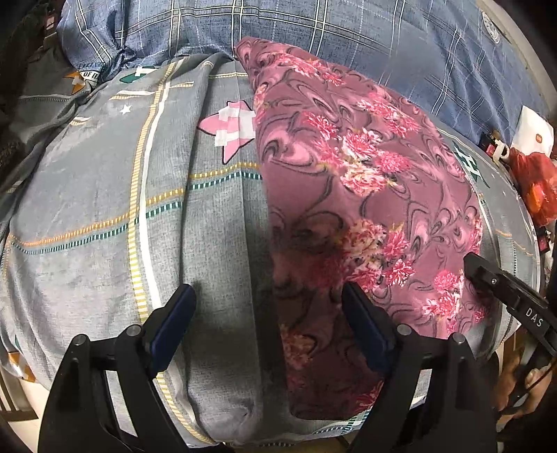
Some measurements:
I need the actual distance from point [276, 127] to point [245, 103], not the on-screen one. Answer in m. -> about 0.103 meters
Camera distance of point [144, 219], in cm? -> about 13.4 centimeters
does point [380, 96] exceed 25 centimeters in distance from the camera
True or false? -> false
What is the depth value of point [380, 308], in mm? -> about 83 millimeters
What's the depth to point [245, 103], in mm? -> about 197 millimeters
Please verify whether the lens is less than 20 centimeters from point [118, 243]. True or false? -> true
